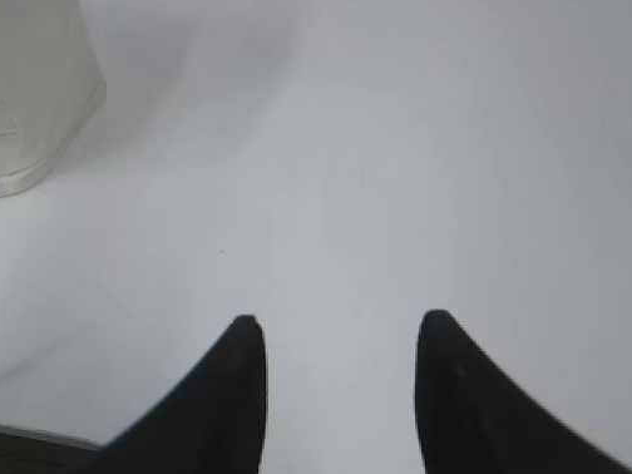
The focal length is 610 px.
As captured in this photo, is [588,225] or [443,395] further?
[588,225]

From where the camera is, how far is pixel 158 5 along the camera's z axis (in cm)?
53.6

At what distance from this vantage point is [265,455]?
30.5 centimetres

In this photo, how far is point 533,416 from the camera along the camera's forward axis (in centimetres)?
8.0

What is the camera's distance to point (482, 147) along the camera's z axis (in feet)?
1.404

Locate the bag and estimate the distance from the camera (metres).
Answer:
(9,83), 0.359 metres

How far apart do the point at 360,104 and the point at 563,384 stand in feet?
0.800

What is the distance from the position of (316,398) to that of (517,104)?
27.1cm

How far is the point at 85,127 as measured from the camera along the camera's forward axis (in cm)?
44.5

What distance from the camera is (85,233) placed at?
393 mm

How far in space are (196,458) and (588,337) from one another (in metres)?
0.313

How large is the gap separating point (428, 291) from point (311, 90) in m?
0.194

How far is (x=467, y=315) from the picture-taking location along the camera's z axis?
348 mm

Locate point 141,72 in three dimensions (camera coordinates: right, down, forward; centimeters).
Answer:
(-13.4, -12.7, 48.5)

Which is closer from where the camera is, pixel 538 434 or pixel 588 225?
pixel 538 434

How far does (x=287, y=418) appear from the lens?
31.6cm

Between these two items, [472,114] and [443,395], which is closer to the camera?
[443,395]

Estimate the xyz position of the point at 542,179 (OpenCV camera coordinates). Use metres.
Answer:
(0.153, -0.038, 0.408)
